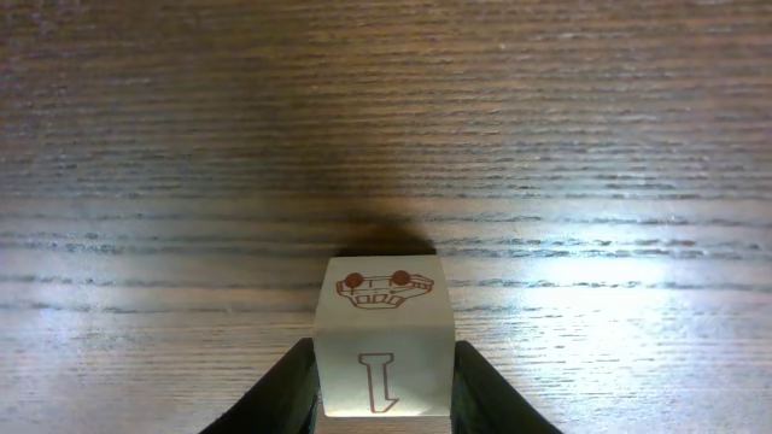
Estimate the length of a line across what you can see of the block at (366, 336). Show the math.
Physical span ~ 3.0 cm
Edges: (314, 336), (454, 336)
Span in pixels = 454 - 314 = 140 px
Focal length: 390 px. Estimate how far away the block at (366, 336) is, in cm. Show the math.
Depth = focal length * physical span / span in pixels = 390 * 3.0 / 140 = 8.4 cm
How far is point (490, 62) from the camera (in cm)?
8.8
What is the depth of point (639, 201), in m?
0.101
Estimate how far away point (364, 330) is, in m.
0.082
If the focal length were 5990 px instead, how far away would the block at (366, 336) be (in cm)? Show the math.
Depth = focal length * physical span / span in pixels = 5990 * 3.0 / 140 = 128.4 cm
